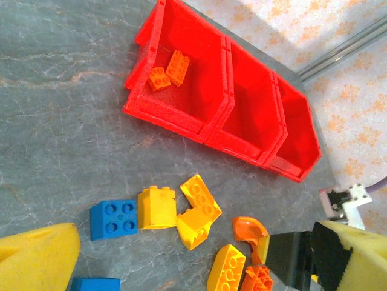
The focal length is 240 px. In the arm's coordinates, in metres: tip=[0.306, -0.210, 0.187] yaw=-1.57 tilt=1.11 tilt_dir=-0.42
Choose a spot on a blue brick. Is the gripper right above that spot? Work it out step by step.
Blue brick: pixel (113, 218)
Where the gripper would land: (73, 257)
Offset right in the image ≈ 0.017 m
Offset up in the image ≈ 0.030 m
Image right, in the arm's axes = (cos(yaw), sin(yaw)) = (cos(-1.57), sin(-1.57)) = (0.001, -1.000)
Image up, in the arm's axes = (-sin(yaw), cos(yaw)) = (1.000, 0.001)
Move = offset right · image right + offset up · image up = 0.017 · (0.001, -1.000) + 0.030 · (1.000, 0.001) = (0.030, -0.017) m
New position = tip + move = (0.306, -0.210) + (0.030, -0.017) = (0.336, -0.227) m
Distance to move = √(0.030² + (-0.017)²) = 0.034 m
Lined up (within 0.02 m)? 0.034 ≥ 0.02, so no
